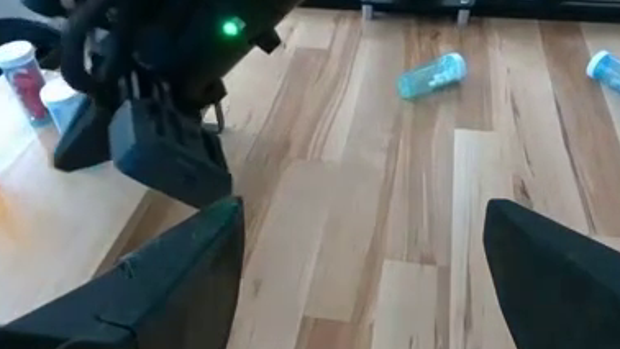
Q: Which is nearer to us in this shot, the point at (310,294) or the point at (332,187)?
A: The point at (310,294), I think.
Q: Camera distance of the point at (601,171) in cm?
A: I'd estimate 39.8 centimetres.
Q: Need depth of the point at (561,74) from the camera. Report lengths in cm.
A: The depth is 49.2 centimetres.
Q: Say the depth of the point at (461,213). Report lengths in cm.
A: It's roughly 37.9 centimetres from the lens.
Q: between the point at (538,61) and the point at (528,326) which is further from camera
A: That's the point at (538,61).
